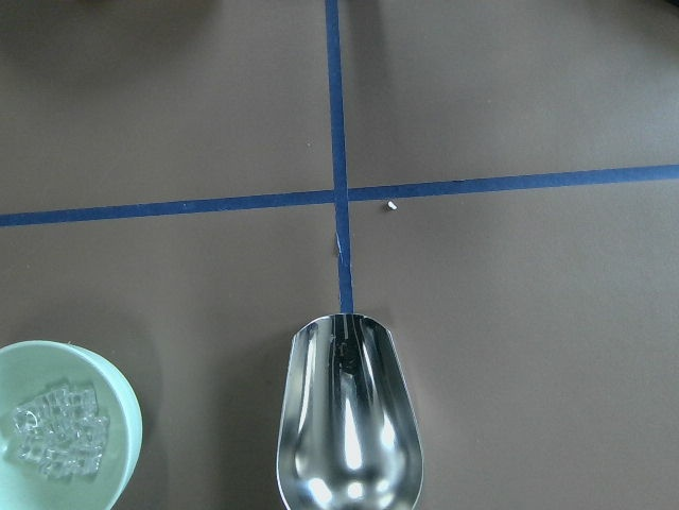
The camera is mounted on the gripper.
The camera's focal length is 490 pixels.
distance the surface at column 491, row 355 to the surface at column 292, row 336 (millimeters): 148
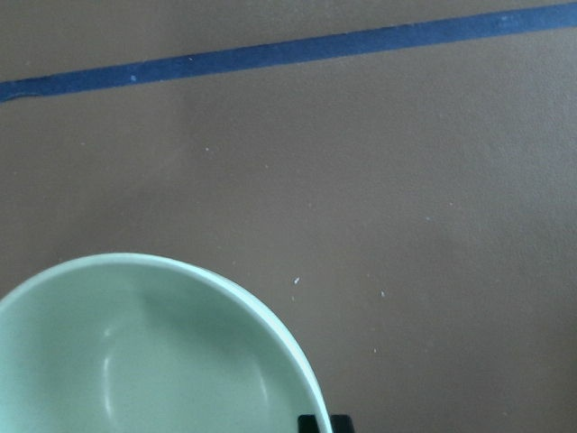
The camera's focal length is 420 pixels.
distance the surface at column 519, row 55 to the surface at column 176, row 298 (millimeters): 177
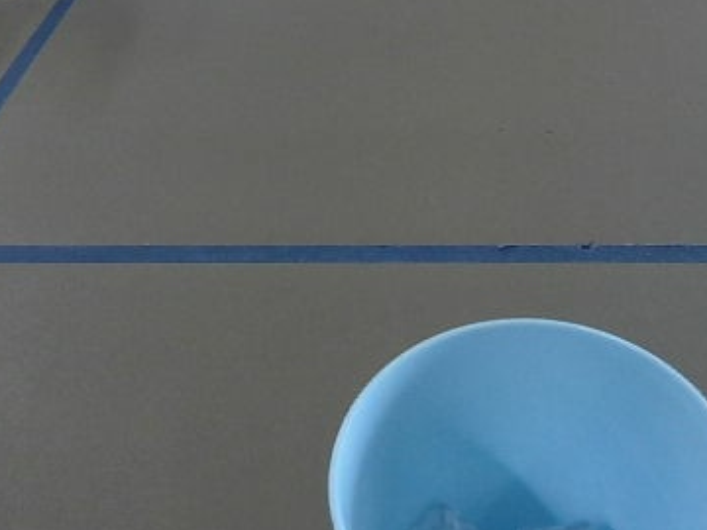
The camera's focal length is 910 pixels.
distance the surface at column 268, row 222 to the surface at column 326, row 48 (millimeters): 140
